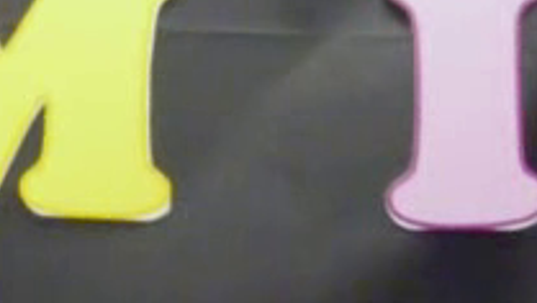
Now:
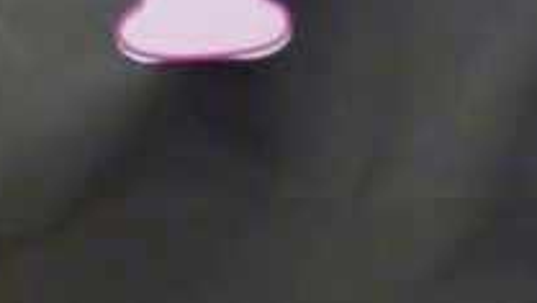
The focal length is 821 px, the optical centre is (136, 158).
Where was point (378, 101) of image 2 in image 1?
out of view
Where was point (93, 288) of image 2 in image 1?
out of view
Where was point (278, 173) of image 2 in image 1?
out of view
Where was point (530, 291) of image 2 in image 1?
out of view
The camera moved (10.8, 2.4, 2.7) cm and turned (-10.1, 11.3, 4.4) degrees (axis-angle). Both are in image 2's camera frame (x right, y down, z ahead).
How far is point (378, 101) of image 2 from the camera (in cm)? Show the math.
In image 1: out of view, so can't triangulate
Depth by eye ≈ 82.8 cm
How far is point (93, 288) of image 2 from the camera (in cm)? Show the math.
In image 1: out of view, so can't triangulate
Depth by eye ≈ 83.7 cm
